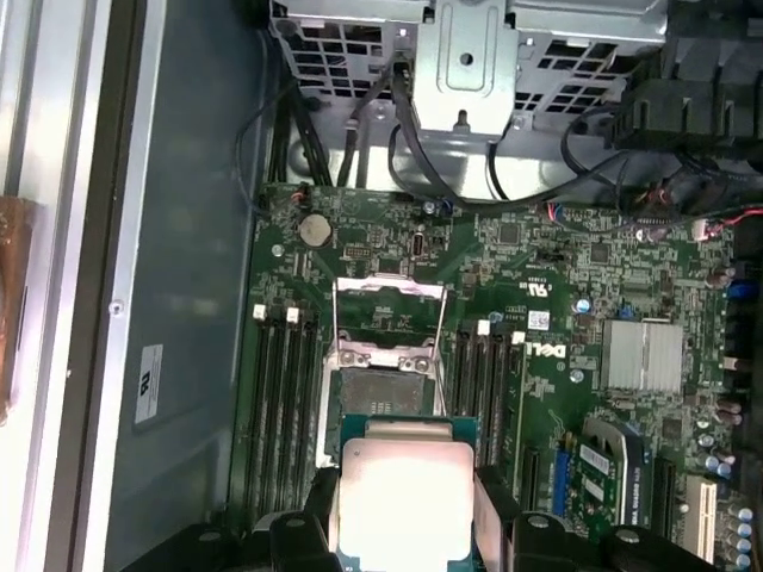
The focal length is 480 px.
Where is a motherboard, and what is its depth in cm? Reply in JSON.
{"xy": [568, 336], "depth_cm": 29.6}
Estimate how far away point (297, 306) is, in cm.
30.1
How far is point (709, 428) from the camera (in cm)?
29.0
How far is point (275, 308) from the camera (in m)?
0.284
